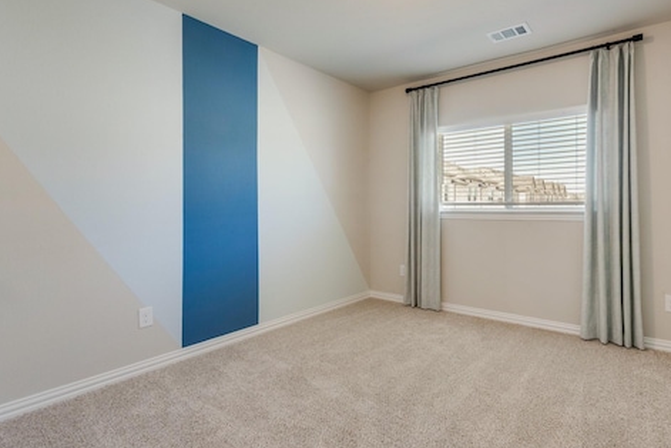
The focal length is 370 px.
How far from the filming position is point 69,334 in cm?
232

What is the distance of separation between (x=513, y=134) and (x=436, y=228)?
1.15 m

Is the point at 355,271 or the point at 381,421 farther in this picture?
the point at 355,271

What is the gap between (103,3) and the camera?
2390mm

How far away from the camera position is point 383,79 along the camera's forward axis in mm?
3861

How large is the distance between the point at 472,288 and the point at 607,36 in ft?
7.89

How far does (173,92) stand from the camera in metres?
2.74

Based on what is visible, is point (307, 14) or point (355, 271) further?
point (355, 271)

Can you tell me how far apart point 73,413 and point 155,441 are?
2.05ft

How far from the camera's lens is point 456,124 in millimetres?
3547

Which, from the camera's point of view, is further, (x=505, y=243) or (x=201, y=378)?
(x=505, y=243)

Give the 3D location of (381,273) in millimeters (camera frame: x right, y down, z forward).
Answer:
(553, 558, 4277)

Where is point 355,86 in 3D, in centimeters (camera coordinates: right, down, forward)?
(25, -155, 413)

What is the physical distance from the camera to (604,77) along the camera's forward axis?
257 cm

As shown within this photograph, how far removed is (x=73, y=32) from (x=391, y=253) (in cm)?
317

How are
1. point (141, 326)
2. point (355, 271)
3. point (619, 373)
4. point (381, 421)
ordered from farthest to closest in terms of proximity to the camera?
point (355, 271), point (141, 326), point (619, 373), point (381, 421)

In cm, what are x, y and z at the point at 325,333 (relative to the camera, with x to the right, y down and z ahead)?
(-6, 90, 317)

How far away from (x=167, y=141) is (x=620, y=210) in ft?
10.8

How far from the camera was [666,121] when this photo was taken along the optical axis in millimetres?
2372

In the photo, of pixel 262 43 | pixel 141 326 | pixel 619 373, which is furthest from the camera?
pixel 262 43

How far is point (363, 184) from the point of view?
4303 mm

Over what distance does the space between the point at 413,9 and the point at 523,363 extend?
2.50m

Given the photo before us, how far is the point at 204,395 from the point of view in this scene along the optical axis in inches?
87.4
